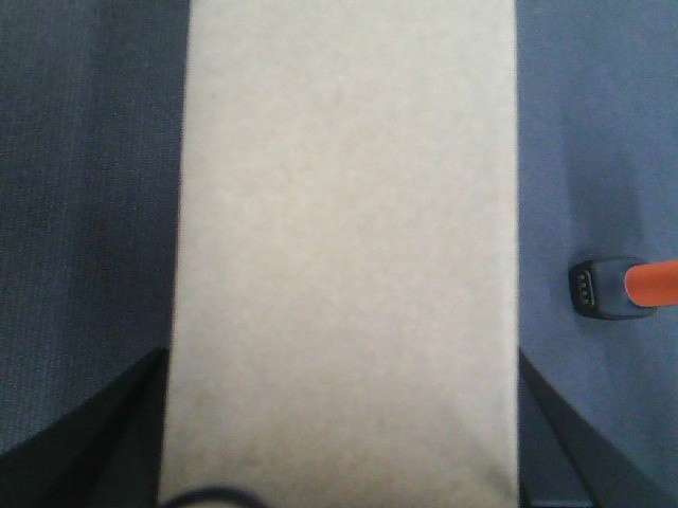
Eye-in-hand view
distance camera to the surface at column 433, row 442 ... 7 centimeters.
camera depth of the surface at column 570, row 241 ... 43 centimeters.
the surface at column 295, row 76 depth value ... 8 centimeters.
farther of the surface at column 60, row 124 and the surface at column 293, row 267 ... The surface at column 60, row 124.
